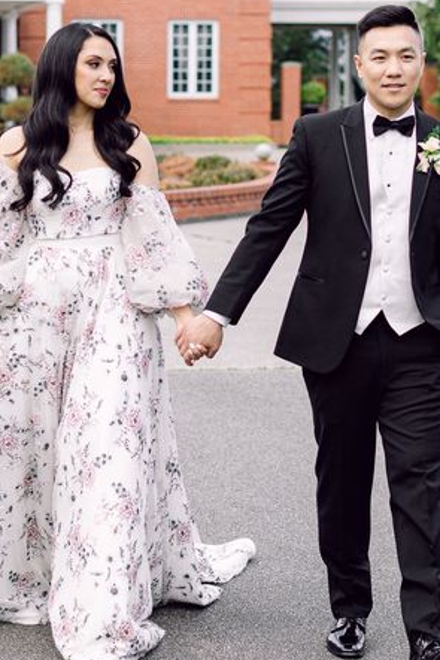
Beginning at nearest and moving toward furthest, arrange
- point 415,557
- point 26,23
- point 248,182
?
point 415,557 < point 248,182 < point 26,23

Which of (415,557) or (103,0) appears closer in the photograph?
(415,557)

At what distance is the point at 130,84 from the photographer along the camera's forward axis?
37.1 m

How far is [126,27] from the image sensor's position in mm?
37483

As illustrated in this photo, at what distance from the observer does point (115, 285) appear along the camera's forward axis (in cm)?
559

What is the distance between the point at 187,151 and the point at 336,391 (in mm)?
29459

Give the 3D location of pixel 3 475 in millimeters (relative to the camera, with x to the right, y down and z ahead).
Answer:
(-725, 488, 5708)

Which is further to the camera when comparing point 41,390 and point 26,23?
point 26,23

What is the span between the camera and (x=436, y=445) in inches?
207

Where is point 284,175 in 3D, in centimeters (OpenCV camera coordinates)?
(20, -49, 535)

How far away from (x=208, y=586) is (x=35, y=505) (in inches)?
30.8

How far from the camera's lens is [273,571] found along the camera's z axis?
652 centimetres

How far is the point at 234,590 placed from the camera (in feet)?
20.5

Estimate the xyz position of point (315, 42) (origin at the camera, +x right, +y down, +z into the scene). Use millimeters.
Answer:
(3418, -10276, 60868)

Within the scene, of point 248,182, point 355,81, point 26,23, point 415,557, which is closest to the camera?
point 415,557

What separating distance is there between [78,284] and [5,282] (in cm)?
25

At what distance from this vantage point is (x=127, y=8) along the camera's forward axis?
3750 centimetres

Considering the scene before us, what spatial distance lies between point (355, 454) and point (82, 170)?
1.28m

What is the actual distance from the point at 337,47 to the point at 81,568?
40239mm

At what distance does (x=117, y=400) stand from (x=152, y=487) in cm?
40

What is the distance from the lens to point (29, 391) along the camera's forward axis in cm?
568

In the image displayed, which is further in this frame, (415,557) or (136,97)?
(136,97)

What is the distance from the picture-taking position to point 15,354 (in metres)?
5.65
